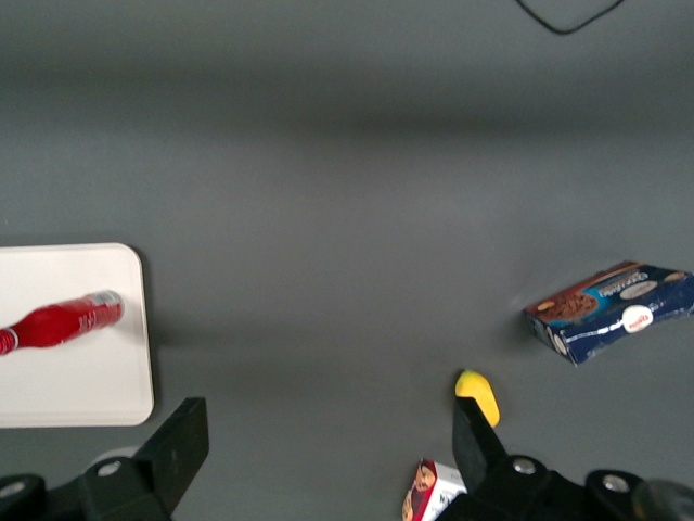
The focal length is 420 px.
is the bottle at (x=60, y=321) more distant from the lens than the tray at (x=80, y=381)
Nope
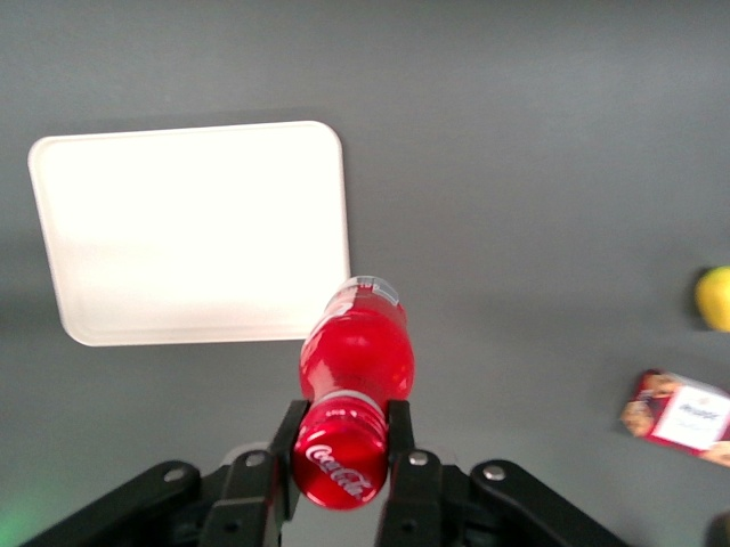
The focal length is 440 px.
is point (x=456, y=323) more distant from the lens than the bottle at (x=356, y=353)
Yep
